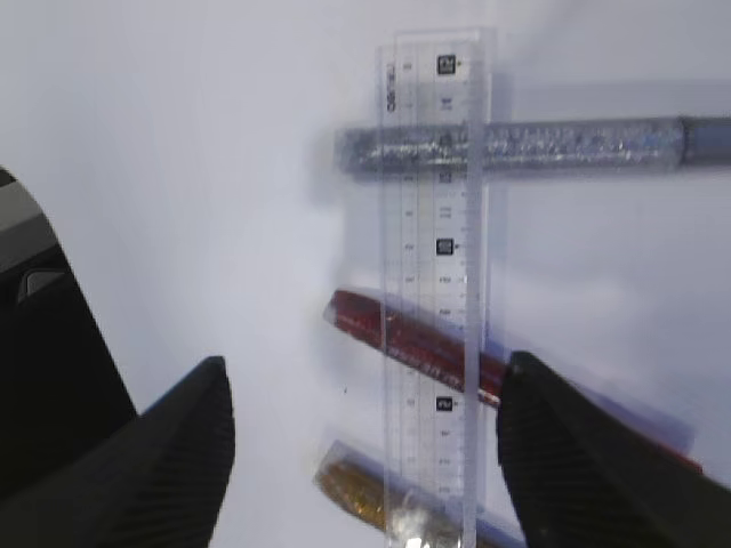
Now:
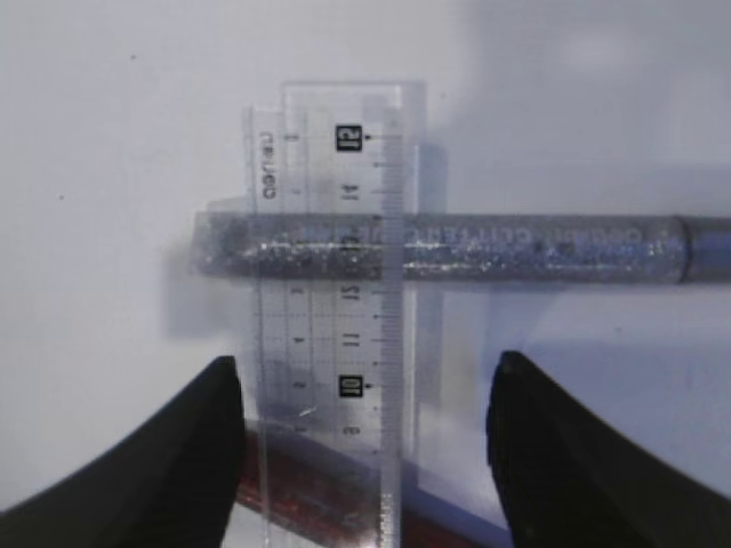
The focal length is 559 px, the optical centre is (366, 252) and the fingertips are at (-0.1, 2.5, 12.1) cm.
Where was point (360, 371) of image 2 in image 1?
[452, 235]
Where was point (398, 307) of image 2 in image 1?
[478, 188]
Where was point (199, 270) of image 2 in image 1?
[340, 169]
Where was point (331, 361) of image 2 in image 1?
[431, 228]
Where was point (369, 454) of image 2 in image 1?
[457, 296]
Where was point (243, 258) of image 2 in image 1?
[371, 157]
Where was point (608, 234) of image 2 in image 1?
[628, 128]
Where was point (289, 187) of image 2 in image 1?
[404, 102]
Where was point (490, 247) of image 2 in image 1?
[544, 142]
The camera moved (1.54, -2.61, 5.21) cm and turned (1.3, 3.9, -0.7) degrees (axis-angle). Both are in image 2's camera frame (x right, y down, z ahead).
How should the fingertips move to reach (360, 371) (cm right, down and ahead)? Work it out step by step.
Same point in image 1: (452, 235)
Lens distortion: small
With the camera's turn undone = (452, 235) rotated by (-1.3, -3.9, 0.7) degrees = (413, 249)
Parallax in y = 249 − 371 = -122 px
Pixels from centre = 249 − 252 = -3 px
Depth = (focal length × move down − pixels from centre × move ahead) ÷ parallax = (559 × (-2.61) − (-3) × 5.21) ÷ (-122) = (-1458.99 − (-15.63)) ÷ (-122) = -1443.36 ÷ (-122) = 11.8 cm
Right of the camera = (x − centre x) × depth ÷ focal length = (360 − 366) × 11.8 ÷ 559 = -0.1 cm
Down from the camera = (y − centre y) × depth ÷ focal length = (371 − 252) × 11.8 ÷ 559 = 2.5 cm
From the fingertips = (right, down, depth) − fingertips = (-0.1, 2.5, 11.8) − (-0.1, 2.5, 12.1) = (0.0, 0.0, -0.3) cm
Between the fingers? yes
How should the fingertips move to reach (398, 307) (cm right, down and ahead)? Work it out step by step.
Same point in image 1: (478, 188)
Lens distortion: small
With the camera's turn undone = (478, 188) rotated by (-1.3, -3.9, 0.7) degrees = (439, 203)
Parallax in y = 203 − 307 = -104 px
Pixels from centre = 203 − 252 = -49 px
Depth = (focal length × move down − pixels from centre × move ahead) ÷ parallax = (559 × (-2.61) − (-49) × 5.21) ÷ (-104) = (-1458.99 − (-255.29)) ÷ (-104) = -1203.7 ÷ (-104) = 11.6 cm
Right of the camera = (x − centre x) × depth ÷ focal length = (398 − 366) × 11.6 ÷ 559 = 0.7 cm
Down from the camera = (y − centre y) × depth ÷ focal length = (307 − 252) × 11.6 ÷ 559 = 1.1 cm
From the fingertips = (right, down, depth) − fingertips = (0.7, 1.1, 11.6) − (-0.1, 2.5, 12.1) = (0.8, -1.4, -0.5) cm
Between the fingers? maybe
